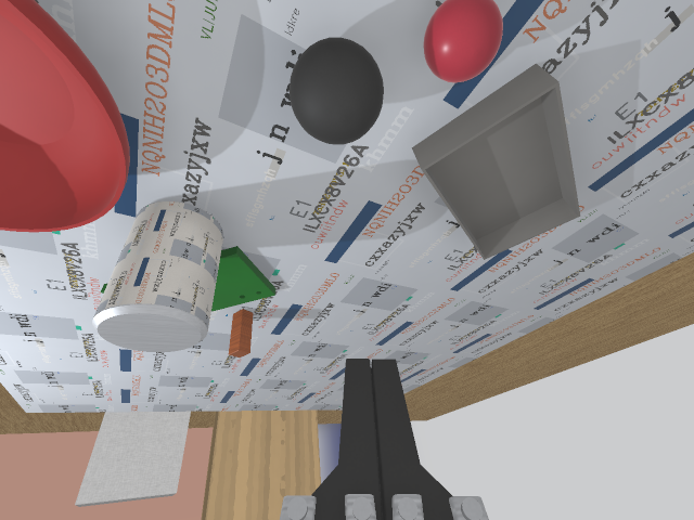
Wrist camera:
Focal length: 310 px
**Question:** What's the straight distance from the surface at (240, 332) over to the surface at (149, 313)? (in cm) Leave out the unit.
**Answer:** 20.6

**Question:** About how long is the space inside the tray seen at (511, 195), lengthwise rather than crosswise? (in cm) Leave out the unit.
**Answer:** 15.8

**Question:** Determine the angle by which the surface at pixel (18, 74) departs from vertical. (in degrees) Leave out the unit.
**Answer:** 90

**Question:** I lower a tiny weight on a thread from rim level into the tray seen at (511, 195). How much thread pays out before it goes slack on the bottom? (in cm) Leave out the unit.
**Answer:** 2.7

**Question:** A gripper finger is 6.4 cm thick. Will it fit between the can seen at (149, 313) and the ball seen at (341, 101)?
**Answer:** yes

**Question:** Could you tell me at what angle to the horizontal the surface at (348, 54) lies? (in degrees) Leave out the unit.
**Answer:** 67

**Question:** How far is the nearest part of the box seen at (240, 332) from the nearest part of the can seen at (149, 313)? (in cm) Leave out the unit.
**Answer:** 12.5

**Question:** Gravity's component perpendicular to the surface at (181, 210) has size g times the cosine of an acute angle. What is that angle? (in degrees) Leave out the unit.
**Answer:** 90

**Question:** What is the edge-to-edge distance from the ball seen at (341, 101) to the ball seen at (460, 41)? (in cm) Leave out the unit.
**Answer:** 2.8

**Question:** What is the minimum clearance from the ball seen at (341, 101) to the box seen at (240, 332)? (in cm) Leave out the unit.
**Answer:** 29.0

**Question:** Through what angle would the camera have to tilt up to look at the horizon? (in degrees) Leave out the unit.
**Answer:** 37

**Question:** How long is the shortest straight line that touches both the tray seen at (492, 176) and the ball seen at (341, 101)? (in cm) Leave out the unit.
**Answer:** 5.8

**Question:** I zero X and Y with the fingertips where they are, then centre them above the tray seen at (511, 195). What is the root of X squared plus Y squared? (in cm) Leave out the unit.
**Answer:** 16.9

